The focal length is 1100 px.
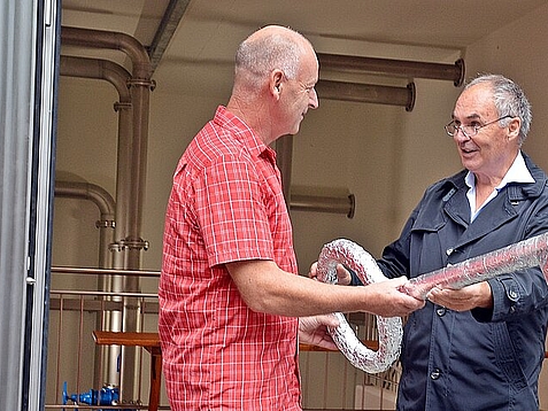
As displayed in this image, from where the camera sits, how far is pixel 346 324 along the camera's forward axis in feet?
8.13

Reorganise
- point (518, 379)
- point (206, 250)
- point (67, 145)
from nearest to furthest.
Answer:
point (206, 250) → point (518, 379) → point (67, 145)

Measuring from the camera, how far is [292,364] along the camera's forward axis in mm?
2136

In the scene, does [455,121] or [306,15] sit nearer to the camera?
[455,121]

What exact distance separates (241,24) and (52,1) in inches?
160

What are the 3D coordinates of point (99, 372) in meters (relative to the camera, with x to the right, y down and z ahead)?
(-1.35, 1.29, 8.56)

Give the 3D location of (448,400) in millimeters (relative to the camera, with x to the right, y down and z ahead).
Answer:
(380, 424, 2378)

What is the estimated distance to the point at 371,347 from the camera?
215 inches

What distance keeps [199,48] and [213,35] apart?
45 centimetres

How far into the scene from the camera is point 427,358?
2.42m

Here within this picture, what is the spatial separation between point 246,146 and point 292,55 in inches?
7.7

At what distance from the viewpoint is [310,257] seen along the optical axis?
9.06 metres

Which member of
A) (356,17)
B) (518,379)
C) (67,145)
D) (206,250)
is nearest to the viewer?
(206,250)

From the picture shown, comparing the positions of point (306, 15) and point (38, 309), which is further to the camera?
point (306, 15)

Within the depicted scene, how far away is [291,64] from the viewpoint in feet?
6.74

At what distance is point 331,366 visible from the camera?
8980 millimetres

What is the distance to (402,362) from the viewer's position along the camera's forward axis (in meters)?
2.54

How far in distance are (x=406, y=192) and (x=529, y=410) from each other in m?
5.81

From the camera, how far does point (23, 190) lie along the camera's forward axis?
255cm

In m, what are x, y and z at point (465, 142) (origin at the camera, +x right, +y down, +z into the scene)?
(0.44, -0.14, 2.47)

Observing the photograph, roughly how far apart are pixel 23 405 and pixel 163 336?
24.3 inches

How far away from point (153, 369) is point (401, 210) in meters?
3.32
